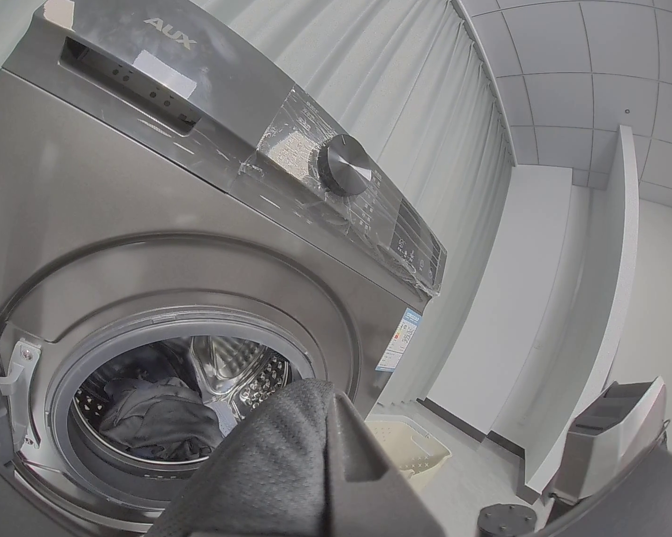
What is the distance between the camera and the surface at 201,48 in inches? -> 4.7 in
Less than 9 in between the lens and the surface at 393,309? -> nope
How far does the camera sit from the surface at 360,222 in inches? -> 10.0 in
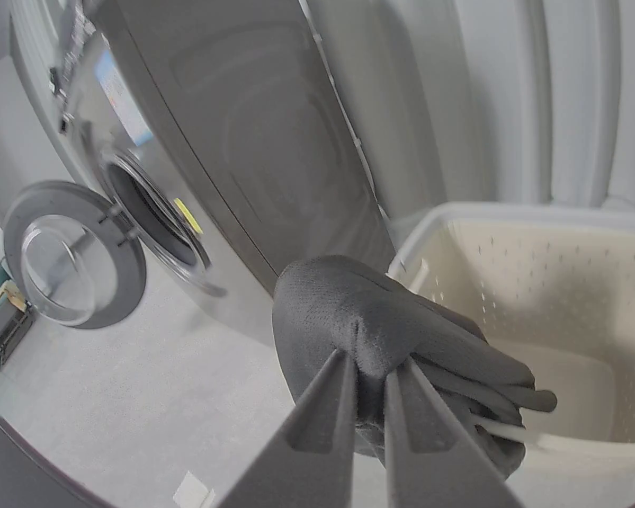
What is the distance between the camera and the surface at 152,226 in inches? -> 26.7 in
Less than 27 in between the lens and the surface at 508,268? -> yep
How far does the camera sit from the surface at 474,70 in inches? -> 20.0 in
